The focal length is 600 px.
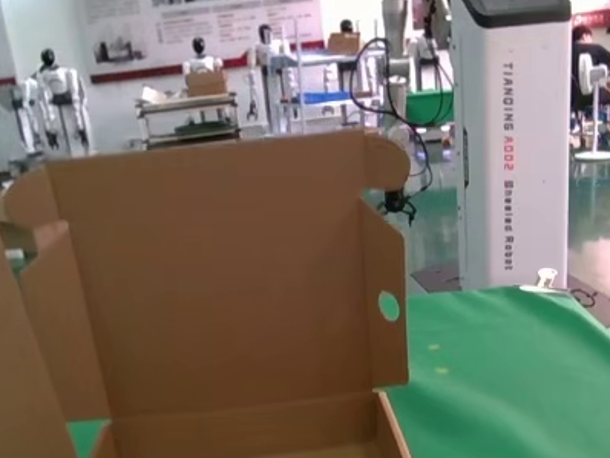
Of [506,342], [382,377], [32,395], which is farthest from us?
[506,342]

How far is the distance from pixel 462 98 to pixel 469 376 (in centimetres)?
146.2

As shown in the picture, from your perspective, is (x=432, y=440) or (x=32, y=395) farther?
(x=432, y=440)

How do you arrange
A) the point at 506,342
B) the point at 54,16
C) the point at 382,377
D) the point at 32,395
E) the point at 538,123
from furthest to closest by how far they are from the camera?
1. the point at 54,16
2. the point at 538,123
3. the point at 506,342
4. the point at 382,377
5. the point at 32,395

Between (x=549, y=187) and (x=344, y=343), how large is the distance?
5.189 ft

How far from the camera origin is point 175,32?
7370mm

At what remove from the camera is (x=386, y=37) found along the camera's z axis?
7.489 ft

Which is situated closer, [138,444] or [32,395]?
[32,395]

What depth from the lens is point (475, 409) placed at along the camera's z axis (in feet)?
1.886

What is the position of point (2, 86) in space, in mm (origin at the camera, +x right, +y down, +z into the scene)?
(-3656, -1713, 7415)

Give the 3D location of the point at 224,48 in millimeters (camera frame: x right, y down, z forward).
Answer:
(-965, -2161, 7410)

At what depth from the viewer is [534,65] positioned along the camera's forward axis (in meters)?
1.775

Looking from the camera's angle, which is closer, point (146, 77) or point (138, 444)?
point (138, 444)

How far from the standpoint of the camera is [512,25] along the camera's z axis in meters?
1.739

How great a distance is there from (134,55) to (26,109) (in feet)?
4.773

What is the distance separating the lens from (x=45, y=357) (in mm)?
456

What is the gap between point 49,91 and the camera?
7385 mm

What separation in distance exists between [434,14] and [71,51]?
6311 mm

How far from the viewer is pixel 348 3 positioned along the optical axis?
24.101 feet

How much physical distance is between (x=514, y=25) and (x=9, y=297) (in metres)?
1.672

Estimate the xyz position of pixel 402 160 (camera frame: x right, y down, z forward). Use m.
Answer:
(0.074, -0.052, 0.462)

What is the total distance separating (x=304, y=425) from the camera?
0.528m

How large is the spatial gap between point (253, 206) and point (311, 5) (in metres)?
7.355
